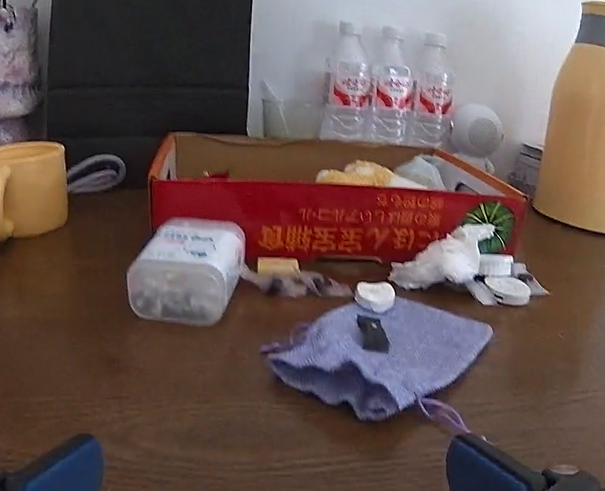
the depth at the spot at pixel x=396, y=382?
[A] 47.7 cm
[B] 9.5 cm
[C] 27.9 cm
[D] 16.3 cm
C
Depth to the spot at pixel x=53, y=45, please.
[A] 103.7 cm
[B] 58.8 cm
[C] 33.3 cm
B
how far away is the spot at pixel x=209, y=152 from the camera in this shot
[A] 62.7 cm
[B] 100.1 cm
A
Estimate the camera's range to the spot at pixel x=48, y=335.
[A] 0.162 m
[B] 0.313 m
B
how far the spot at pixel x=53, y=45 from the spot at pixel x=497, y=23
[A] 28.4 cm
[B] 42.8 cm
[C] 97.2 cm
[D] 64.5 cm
D
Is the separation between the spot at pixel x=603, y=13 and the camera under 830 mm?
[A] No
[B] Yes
B
